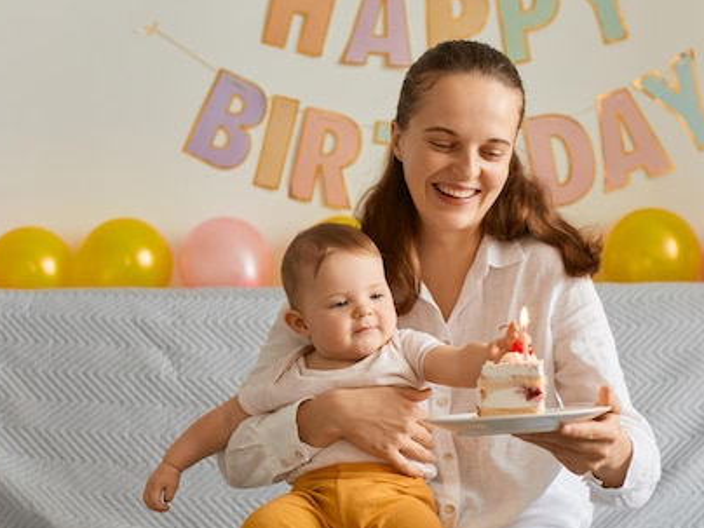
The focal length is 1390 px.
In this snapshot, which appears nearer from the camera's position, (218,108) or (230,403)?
(230,403)

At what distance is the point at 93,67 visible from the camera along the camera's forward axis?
3206mm

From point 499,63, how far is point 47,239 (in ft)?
4.65

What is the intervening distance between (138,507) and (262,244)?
690 millimetres

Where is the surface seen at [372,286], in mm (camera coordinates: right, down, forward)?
(27, 30, 1831)

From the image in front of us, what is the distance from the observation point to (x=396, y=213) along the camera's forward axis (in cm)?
204

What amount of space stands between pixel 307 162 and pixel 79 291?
2.21 ft

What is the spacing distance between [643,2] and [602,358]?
1576mm

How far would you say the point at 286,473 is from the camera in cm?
183

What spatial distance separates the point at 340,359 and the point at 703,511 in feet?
3.18

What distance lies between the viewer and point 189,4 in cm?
322

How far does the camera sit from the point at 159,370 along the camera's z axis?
2.67m

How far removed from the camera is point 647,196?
3.19 meters

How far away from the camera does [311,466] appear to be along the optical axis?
5.90 ft

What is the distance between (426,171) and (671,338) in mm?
946

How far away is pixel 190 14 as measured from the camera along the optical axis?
127 inches

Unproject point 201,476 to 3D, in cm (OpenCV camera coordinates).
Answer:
(-28, 40, 259)

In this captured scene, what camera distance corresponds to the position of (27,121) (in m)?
3.20

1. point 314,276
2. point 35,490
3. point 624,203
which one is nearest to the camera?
point 314,276

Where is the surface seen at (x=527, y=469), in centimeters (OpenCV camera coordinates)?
(24, 28, 186)

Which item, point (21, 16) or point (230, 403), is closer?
point (230, 403)

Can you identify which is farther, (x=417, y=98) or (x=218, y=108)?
(x=218, y=108)

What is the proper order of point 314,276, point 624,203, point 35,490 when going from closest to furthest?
1. point 314,276
2. point 35,490
3. point 624,203
